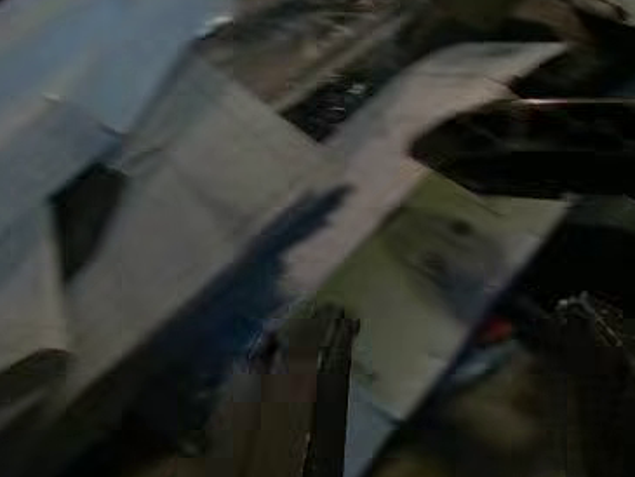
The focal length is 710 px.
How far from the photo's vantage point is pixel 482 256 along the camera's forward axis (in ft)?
0.68

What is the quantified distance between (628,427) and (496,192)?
0.376 ft

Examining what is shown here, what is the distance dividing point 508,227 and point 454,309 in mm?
33

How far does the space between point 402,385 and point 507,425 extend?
0.04m

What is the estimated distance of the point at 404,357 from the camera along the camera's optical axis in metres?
0.19

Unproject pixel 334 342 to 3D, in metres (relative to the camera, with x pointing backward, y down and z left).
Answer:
(-0.094, 0.014, -0.003)

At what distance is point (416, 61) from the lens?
269mm

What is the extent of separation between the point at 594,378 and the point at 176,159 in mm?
119

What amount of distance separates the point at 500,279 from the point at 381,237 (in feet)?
0.13

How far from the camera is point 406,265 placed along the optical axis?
210mm

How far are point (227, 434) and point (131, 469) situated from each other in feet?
0.37

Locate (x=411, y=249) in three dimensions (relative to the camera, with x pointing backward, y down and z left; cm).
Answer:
(-21.3, 0.3, -2.9)

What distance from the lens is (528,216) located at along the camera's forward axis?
0.693 feet

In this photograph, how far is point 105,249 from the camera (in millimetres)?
164

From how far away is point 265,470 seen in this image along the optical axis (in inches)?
2.78

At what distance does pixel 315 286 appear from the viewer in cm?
20.3

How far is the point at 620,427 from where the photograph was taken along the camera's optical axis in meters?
0.08

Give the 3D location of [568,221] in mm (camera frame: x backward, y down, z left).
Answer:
(-201, -5, -73)
